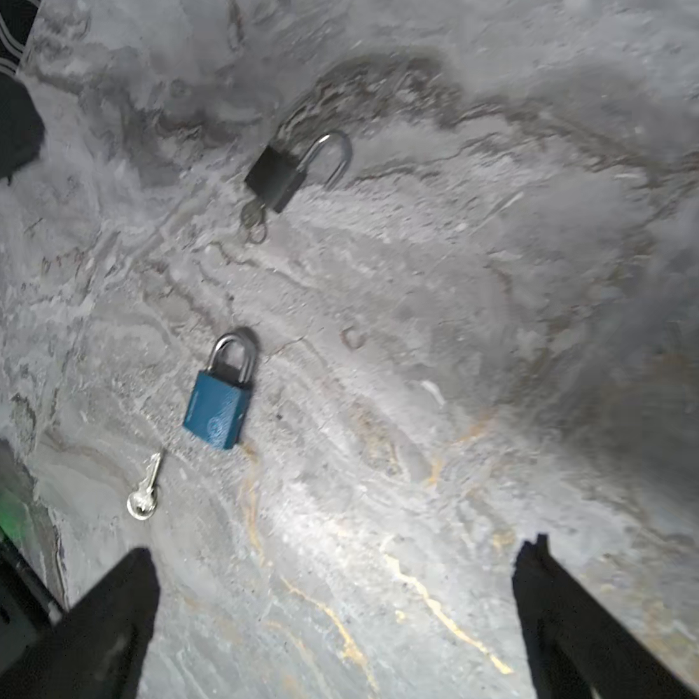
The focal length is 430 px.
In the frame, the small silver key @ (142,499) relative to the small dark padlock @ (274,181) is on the left.
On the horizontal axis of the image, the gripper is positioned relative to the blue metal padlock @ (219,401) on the right.
